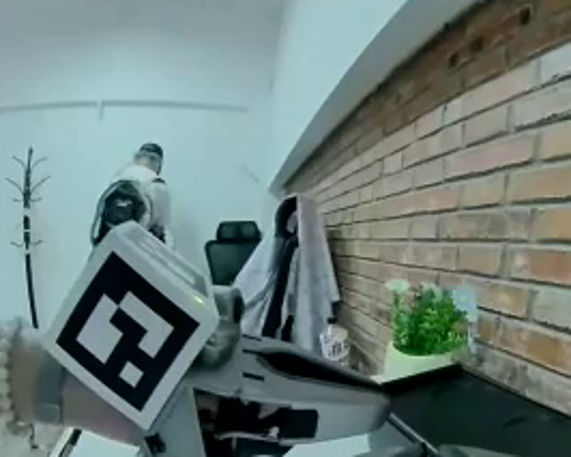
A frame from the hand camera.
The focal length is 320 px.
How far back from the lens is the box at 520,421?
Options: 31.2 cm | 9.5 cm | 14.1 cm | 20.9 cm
20.9 cm

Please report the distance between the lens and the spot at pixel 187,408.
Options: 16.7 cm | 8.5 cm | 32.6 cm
16.7 cm

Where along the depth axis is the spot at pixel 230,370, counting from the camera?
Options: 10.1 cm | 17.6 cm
17.6 cm

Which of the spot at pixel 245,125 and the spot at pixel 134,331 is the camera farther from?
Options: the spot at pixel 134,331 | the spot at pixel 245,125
the spot at pixel 245,125

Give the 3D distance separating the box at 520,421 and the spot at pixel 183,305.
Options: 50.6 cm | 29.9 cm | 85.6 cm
29.9 cm

